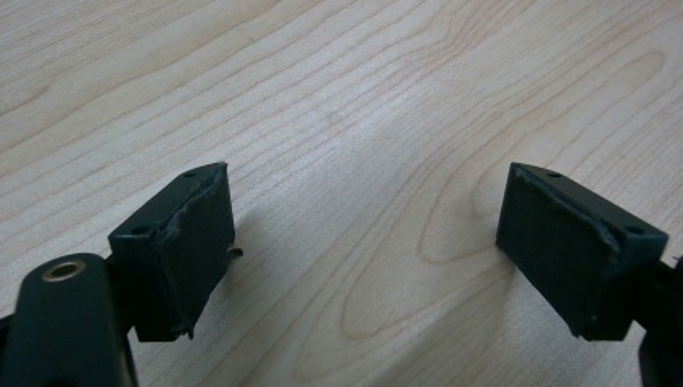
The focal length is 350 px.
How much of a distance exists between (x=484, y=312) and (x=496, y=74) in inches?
3.33

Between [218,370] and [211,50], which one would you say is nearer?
[218,370]

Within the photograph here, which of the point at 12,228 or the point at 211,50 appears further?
the point at 211,50

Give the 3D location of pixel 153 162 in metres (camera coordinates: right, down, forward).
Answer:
(-0.060, -0.010, 0.112)

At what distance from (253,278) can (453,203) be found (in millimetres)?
62

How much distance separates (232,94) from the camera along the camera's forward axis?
0.403ft

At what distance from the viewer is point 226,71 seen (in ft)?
0.417

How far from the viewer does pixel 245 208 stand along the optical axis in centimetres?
10.5

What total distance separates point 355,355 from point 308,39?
11.2 centimetres

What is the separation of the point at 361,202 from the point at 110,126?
0.088 m

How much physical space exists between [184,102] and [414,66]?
0.083m

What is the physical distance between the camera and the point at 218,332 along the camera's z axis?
91 mm

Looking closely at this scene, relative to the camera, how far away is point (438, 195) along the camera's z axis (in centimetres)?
10.7

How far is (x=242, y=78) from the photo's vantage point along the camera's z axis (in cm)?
12.6

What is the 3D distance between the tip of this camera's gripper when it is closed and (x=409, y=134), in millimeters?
26

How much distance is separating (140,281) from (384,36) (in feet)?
0.389

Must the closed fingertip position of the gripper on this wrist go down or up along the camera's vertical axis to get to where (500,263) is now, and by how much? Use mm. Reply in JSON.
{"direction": "down", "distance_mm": 18}

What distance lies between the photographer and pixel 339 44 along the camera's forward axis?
13.3 centimetres

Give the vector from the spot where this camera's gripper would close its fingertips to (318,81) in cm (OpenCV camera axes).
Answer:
(-1.8, -4.2, 1.4)

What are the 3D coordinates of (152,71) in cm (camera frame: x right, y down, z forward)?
(-6.9, -4.5, 12.7)

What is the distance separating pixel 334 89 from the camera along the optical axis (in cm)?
12.4

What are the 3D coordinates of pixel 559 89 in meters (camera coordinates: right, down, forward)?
(0.078, -0.037, 0.125)

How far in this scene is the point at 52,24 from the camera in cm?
13.7

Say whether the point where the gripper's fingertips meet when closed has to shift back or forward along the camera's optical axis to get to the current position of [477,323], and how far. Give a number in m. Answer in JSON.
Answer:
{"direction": "back", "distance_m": 0.020}
